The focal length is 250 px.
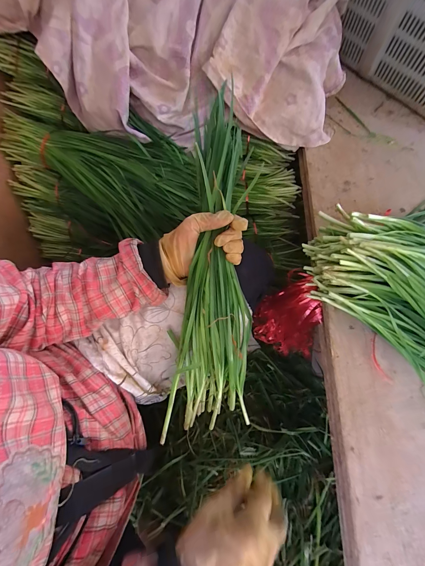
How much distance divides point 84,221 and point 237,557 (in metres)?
0.650

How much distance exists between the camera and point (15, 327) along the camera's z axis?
0.931ft

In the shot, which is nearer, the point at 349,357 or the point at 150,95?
the point at 349,357

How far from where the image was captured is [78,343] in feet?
1.136

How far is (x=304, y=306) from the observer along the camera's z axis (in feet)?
1.387

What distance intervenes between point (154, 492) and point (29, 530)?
1.213 feet

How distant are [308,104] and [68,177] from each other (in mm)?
517

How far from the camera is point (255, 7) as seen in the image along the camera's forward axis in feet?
1.442

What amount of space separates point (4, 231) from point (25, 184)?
12.0 centimetres

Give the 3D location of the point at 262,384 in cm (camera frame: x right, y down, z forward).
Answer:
(12.8, 26.1, 63.5)

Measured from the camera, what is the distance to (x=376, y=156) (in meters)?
0.551

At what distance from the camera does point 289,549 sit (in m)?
0.419

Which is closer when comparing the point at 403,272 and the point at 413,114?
the point at 403,272

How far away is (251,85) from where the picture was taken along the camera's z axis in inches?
18.69

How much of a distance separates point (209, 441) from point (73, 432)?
0.301m

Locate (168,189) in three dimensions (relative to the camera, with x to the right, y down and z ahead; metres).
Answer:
(-0.093, -0.197, 0.523)

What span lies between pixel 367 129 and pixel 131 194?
57.8cm

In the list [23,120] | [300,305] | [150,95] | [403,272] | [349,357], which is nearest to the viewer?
[403,272]

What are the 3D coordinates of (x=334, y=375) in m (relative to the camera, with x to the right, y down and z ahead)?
(0.174, 0.133, 0.356)

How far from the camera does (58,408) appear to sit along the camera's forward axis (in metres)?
0.262

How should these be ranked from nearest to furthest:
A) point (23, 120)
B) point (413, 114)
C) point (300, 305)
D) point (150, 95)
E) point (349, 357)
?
point (349, 357)
point (300, 305)
point (150, 95)
point (23, 120)
point (413, 114)

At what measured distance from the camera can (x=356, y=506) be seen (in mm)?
290

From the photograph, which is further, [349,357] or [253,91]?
[253,91]
